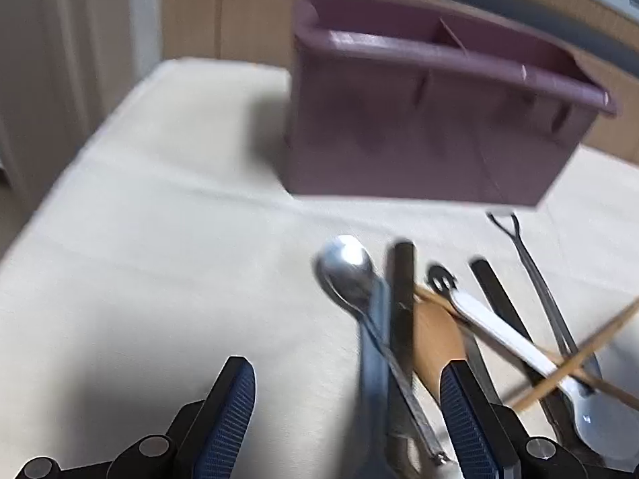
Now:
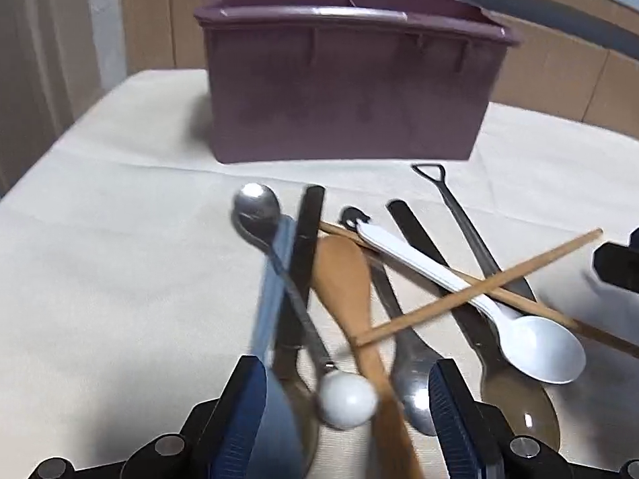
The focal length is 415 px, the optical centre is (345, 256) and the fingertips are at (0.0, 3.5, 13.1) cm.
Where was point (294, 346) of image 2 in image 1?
[403, 433]
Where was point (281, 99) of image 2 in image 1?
[372, 136]
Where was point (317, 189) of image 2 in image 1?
[406, 245]
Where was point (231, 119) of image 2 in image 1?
[311, 149]
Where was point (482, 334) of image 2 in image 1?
[559, 412]
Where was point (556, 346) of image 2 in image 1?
[619, 424]
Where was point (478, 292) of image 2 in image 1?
[564, 374]
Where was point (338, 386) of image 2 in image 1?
out of view
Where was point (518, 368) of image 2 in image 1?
[588, 445]
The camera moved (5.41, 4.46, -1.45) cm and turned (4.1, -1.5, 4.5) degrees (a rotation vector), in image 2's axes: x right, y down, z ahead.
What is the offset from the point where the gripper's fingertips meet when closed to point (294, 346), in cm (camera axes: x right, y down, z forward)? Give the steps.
Match in image 1: (403, 433)
Lens distortion: large, but it mostly cancels out here
Without the rotation = (403, 433) rotated by (-4.1, 1.5, -4.5) degrees = (432, 464)
Shift in x = 432 − 294 = 138 px
Pixels from centre = 432 − 345 = 87 px
Depth = (focal length × move right − pixels from centre × move ahead) / shift = (415 × 5.41 − 87 × (-1.45)) / 138 = (2245.15 − (-126.15)) / 138 = 2371.3 / 138 = 17.2 cm
Right of the camera = (x − centre x) × depth / focal length = (294 − 345) × 17.2 / 415 = -2.1 cm
Down from the camera = (y − centre y) × depth / focal length = (346 − 256) × 17.2 / 415 = 3.7 cm
Offset = (right, down, depth) − fingertips = (-2.1, 3.7, 17.2) − (0.0, 3.5, 13.1) = (-2.1, 0.2, 4.1) cm
Is that point where the fingertips would close? no
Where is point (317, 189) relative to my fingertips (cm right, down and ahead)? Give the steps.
Match in image 1: (406, 245)
Lens distortion: small
Without the rotation = (406, 245) rotated by (-4.1, 1.5, -4.5) degrees = (417, 269)
Shift in x = 417 − 317 = 100 px
Pixels from centre = 417 − 345 = 72 px
Depth = (focal length × move right − pixels from centre × move ahead) / shift = (415 × 5.41 − 72 × (-1.45)) / 100 = (2245.15 − (-104.4)) / 100 = 2349.55 / 100 = 23.5 cm
Right of the camera = (x − centre x) × depth / focal length = (317 − 345) × 23.5 / 415 = -1.6 cm
Down from the camera = (y − centre y) × depth / focal length = (189 − 256) × 23.5 / 415 = -3.8 cm
Offset = (right, down, depth) − fingertips = (-1.6, -3.8, 23.5) − (0.0, 3.5, 13.1) = (-1.6, -7.3, 10.4) cm
Is that point where the fingertips would close? no
